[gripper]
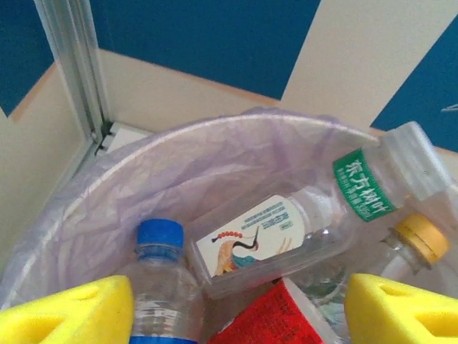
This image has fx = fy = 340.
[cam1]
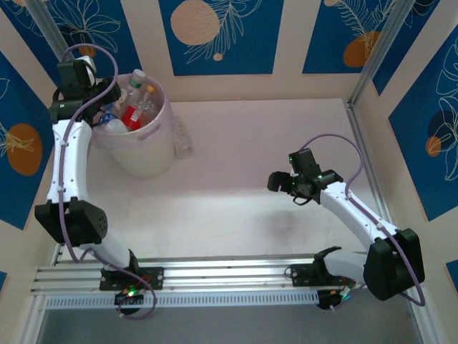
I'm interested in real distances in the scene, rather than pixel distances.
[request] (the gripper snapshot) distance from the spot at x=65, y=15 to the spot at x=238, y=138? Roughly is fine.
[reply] 30 cm
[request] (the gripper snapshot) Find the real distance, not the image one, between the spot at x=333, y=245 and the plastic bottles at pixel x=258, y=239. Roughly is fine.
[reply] 4 cm
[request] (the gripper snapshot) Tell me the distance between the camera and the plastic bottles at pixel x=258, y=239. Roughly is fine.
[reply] 20 cm
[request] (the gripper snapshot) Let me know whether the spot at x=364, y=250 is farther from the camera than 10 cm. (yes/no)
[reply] yes
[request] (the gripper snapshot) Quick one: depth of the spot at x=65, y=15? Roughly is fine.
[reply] 38 cm
